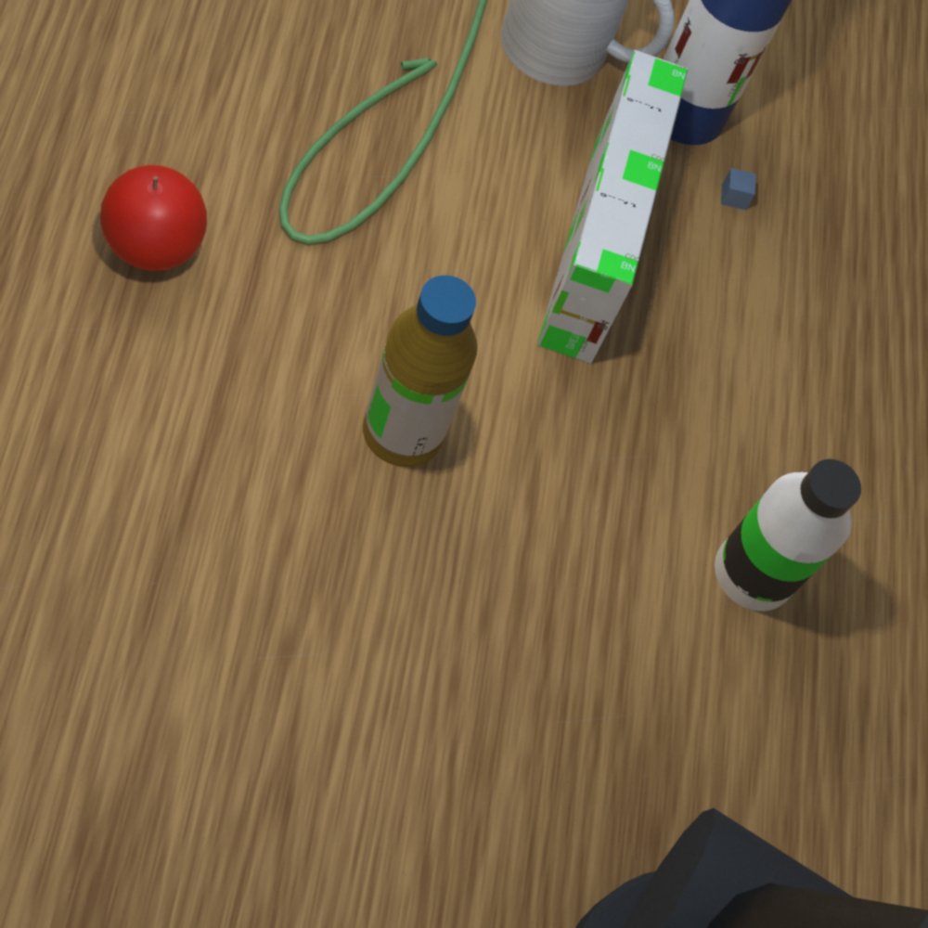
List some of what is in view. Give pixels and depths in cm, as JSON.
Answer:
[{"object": "bottle", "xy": [422, 374], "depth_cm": 84.2}]

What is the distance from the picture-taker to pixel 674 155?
1090mm

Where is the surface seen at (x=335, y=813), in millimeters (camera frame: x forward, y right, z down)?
(829, -69, 187)

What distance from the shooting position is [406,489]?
0.927 meters

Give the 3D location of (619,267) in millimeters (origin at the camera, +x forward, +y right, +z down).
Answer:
(918, 92, -116)

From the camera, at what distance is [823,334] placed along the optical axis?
1.043 metres

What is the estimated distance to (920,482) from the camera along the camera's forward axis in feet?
3.291

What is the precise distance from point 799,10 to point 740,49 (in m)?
0.201

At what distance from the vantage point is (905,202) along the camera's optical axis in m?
1.113

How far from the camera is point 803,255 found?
1.071 m

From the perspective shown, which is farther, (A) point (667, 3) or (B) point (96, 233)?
(A) point (667, 3)

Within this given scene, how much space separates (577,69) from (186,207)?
319mm

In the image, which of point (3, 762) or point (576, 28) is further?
point (576, 28)

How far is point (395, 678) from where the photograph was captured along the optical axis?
0.870 metres

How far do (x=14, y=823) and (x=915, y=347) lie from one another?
2.142ft

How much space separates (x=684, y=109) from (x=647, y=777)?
0.467 metres

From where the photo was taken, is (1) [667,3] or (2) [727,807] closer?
(2) [727,807]

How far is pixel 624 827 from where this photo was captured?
0.857 m
